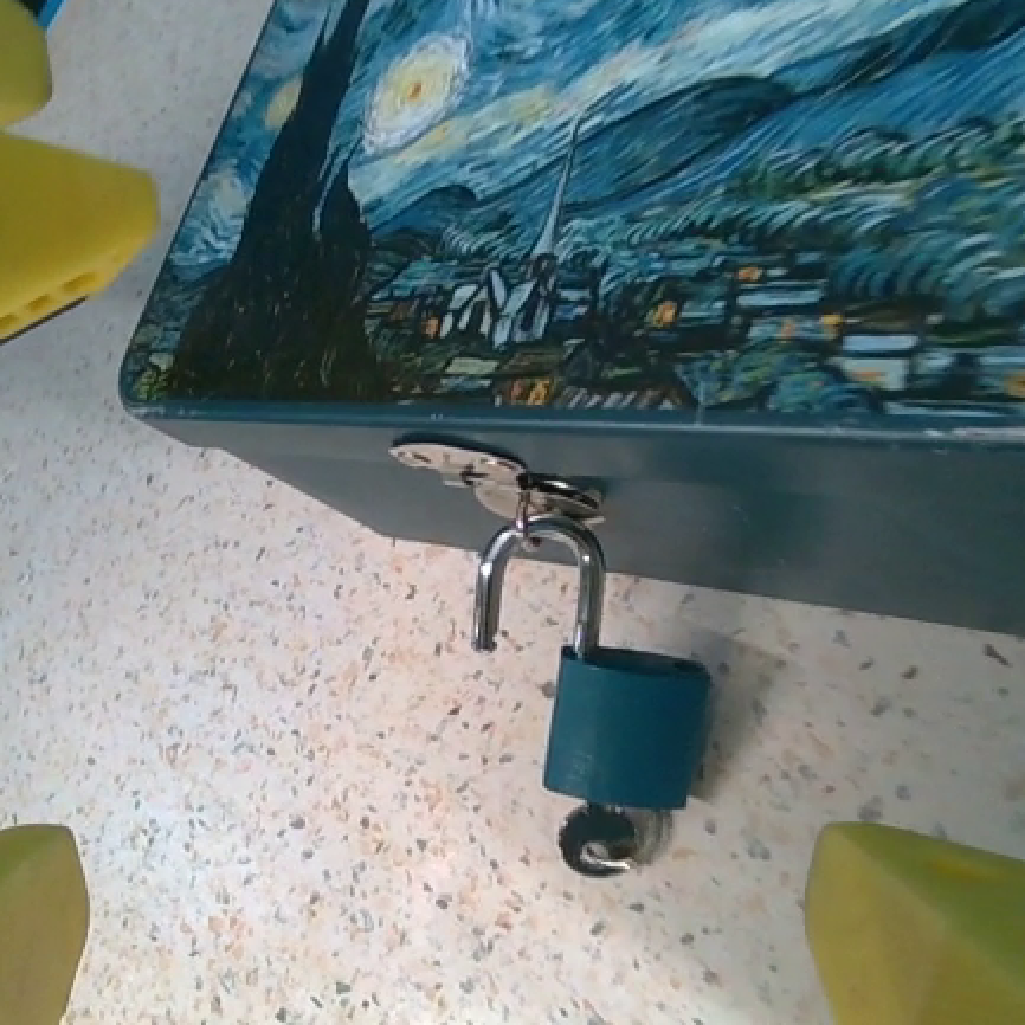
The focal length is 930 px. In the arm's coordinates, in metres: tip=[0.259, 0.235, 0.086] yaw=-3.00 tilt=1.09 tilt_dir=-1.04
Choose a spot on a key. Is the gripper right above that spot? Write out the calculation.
Key: pixel (609, 841)
Where the gripper would land: (733, 928)
Offset right in the picture ≈ -0.016 m
Offset up in the picture ≈ 0.014 m
Picture right, in the arm's axes = (cos(yaw), sin(yaw)) = (cos(-3.00), sin(-3.00)) = (-0.990, -0.141)
Picture up, in the arm's axes = (-sin(yaw), cos(yaw)) = (0.141, -0.990)
Move = offset right × picture right + offset up × picture up = -0.016 × (-0.990, -0.141) + 0.014 × (0.141, -0.990) = (0.018, -0.012) m
Goal = tip + move = (0.259, 0.235) + (0.018, -0.012) = (0.277, 0.223) m
Length of the move = √(0.018² + (-0.012)²) = 0.022 m
Lined up (within 0.02 m)? 0.022 ≥ 0.02, so no
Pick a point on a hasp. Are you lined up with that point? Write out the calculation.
Hasp: pixel (460, 462)
Where the gripper would land: (733, 928)
Offset right in the picture ≈ -0.005 m
Offset up in the picture ≈ 0.057 m
Picture right, in the arm's axes = (cos(yaw), sin(yaw)) = (cos(-3.00), sin(-3.00)) = (-0.990, -0.141)
Picture up, in the arm's axes = (-sin(yaw), cos(yaw)) = (0.141, -0.990)
Move = offset right × picture right + offset up × picture up = -0.005 × (-0.990, -0.141) + 0.057 × (0.141, -0.990) = (0.013, -0.056) m
Goal = tip + move = (0.259, 0.235) + (0.013, -0.056) = (0.272, 0.179) m
Length of the move = √(0.013² + (-0.056)²) = 0.057 m
Lined up (within 0.02 m)? 0.057 ≥ 0.02, so no
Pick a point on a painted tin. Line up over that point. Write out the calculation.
Painted tin: pixel (737, 162)
Where the gripper would land: (733, 928)
Offset right in the picture ≈ 0.043 m
Offset up in the picture ≈ 0.074 m
Picture right, in the arm's axes = (cos(yaw), sin(yaw)) = (cos(-3.00), sin(-3.00)) = (-0.990, -0.141)
Picture up, in the arm's axes = (-sin(yaw), cos(yaw)) = (0.141, -0.990)
Move = offset right × picture right + offset up × picture up = 0.043 × (-0.990, -0.141) + 0.074 × (0.141, -0.990) = (-0.032, -0.079) m
Goal = tip + move = (0.259, 0.235) + (-0.032, -0.079) = (0.227, 0.156) m
Length of the move = √((-0.032)² + (-0.079)²) = 0.085 m
Lined up before the move (within 0.02 m)? 0.085 ≥ 0.02, so no
